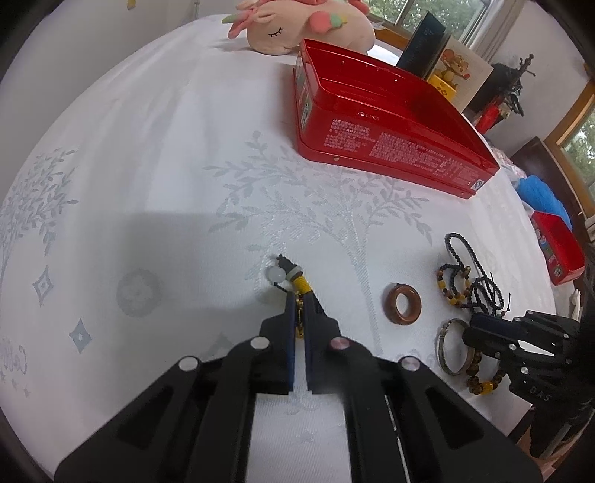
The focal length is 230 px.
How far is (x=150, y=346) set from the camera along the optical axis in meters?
0.103

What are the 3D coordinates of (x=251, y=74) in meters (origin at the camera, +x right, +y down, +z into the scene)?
(-0.069, -0.251, 0.262)

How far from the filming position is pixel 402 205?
197 millimetres

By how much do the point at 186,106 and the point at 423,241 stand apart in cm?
28.1

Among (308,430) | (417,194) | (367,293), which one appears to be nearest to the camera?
(308,430)

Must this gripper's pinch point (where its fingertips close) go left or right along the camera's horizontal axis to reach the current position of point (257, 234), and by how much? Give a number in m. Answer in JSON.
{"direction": "left", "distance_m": 0.027}

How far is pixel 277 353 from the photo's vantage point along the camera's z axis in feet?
0.235

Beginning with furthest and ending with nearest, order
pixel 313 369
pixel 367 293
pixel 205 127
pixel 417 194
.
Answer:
pixel 417 194 → pixel 205 127 → pixel 367 293 → pixel 313 369

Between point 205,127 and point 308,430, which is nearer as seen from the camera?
point 308,430

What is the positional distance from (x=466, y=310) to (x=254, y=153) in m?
0.238

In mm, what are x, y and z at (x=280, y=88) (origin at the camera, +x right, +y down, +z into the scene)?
(-24, -209, 253)

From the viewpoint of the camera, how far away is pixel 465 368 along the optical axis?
0.442ft

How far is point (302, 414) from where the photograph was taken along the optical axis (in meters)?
0.105

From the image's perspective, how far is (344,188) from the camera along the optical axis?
188mm

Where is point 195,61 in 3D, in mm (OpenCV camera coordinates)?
(-177, -313, 266)

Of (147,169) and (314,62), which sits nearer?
(147,169)

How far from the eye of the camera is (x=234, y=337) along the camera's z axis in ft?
0.387

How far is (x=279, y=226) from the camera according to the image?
15.7cm

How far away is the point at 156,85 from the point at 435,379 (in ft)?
1.301

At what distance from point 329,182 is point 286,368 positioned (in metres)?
0.155

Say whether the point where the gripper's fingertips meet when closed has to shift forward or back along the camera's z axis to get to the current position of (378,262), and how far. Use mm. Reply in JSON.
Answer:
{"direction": "forward", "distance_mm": 31}

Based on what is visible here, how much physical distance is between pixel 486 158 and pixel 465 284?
0.182 metres

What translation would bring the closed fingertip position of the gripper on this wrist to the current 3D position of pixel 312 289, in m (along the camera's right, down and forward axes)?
(0.009, -0.007, 0.007)

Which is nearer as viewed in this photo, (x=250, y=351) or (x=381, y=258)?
(x=250, y=351)

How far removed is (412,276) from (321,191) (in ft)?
0.328

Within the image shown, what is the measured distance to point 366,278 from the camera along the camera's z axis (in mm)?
154

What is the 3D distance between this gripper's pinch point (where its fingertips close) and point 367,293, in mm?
51
